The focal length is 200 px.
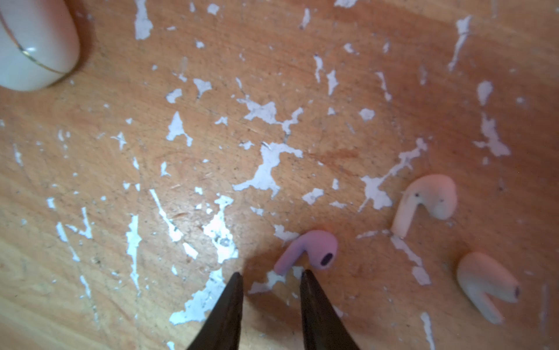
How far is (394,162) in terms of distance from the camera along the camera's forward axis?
0.303 ft

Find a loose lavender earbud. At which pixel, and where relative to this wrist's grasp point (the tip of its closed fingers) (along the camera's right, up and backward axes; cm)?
(309, 251), offset (1.8, 1.4, 0.2)

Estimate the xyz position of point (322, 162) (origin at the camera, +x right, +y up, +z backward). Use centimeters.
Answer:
(2.4, 0.3, -9.5)

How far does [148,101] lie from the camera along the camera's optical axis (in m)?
0.102

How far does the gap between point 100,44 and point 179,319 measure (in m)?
0.142

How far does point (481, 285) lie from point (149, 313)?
158 mm

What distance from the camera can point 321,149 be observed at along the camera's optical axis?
0.095m

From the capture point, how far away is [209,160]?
100 mm

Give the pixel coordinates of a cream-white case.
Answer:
[33,45]

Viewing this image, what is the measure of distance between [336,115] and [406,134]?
3.3 centimetres

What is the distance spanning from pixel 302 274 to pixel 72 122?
14.2cm

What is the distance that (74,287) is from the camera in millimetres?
109

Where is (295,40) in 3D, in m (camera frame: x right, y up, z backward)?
(0.011, 0.058, -0.094)

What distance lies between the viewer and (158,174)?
0.336 ft

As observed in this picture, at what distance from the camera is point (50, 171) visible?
0.108 meters

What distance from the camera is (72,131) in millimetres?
106
